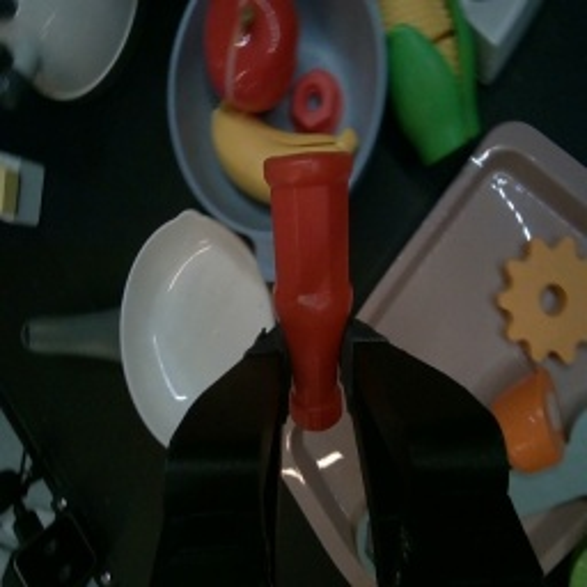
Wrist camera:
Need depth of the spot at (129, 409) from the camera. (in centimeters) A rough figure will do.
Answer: 31 cm
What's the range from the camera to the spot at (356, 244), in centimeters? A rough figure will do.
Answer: 27 cm
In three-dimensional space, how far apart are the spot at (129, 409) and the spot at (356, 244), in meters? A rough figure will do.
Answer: 0.22 m
